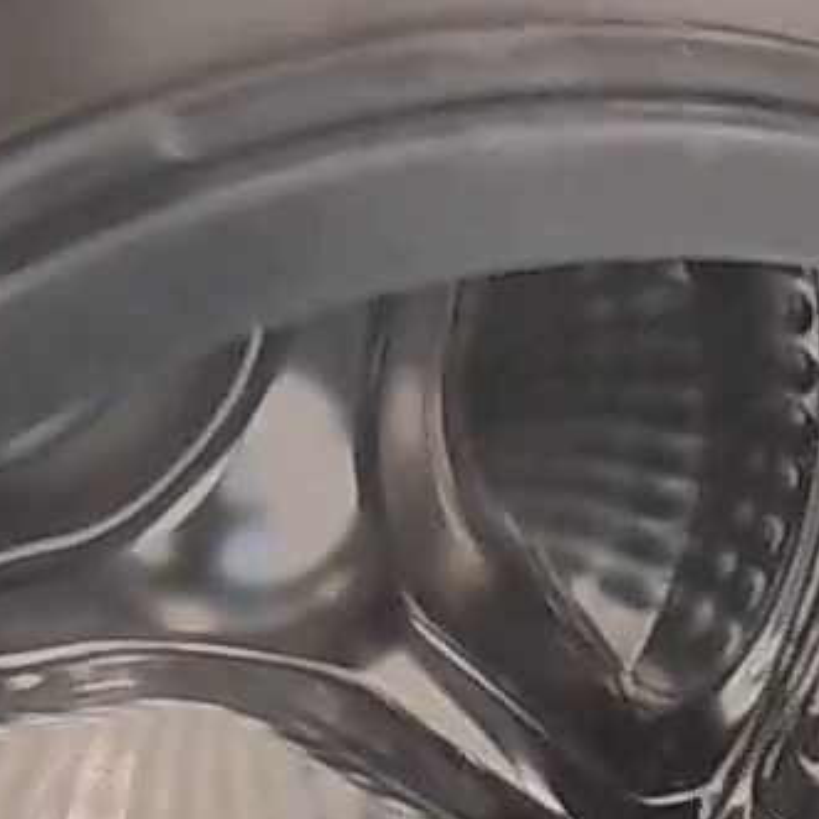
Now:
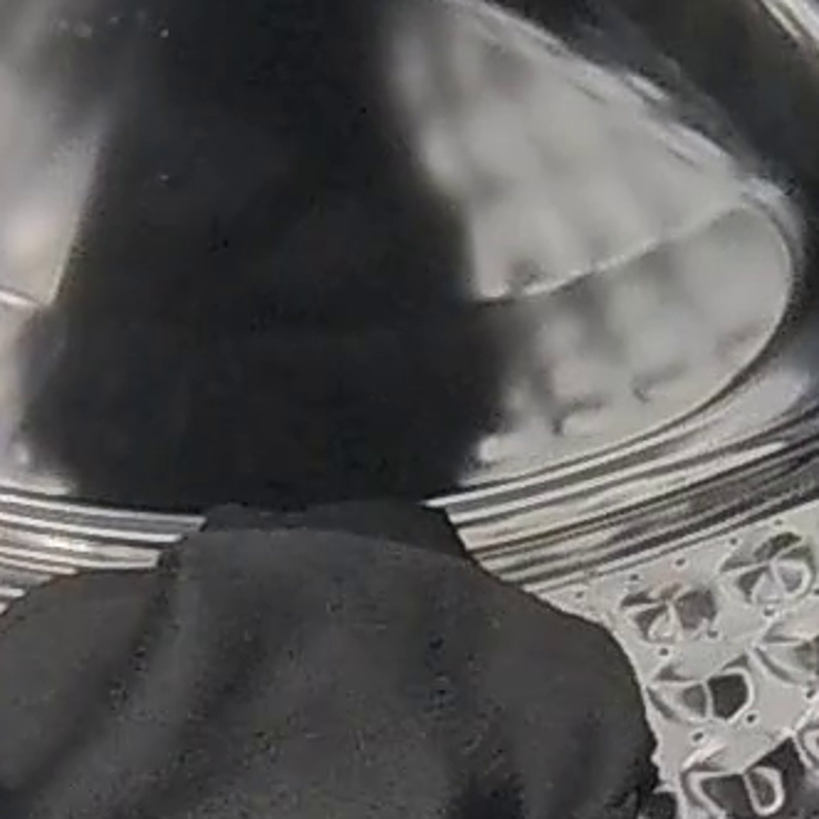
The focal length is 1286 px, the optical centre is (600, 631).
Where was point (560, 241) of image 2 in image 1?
out of view
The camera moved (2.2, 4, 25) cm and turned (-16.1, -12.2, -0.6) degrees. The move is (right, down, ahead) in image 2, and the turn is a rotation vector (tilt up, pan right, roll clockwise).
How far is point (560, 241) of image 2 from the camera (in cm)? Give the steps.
Same point in image 1: out of view, so can't triangulate
Depth ≈ 29.7 cm
